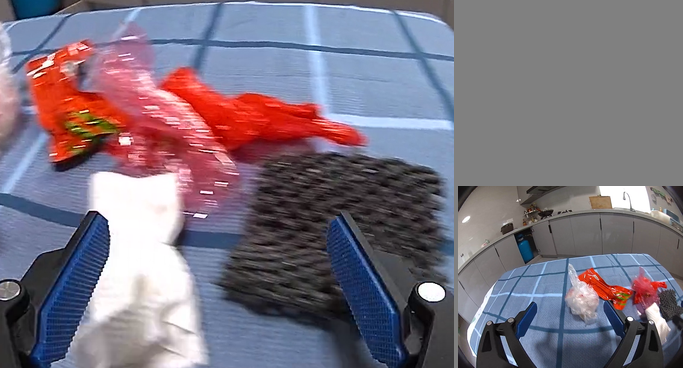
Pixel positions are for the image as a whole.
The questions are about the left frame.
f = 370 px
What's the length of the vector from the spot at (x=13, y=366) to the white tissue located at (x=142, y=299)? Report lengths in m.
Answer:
0.092 meters
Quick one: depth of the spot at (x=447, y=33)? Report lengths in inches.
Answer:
13.6 inches
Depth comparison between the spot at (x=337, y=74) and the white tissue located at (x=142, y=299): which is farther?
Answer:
the spot at (x=337, y=74)
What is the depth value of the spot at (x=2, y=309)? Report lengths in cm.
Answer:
6.8 centimeters
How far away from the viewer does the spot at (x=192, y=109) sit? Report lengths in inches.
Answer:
8.3 inches
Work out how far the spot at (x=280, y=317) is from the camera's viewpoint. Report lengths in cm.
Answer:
16.4 centimeters
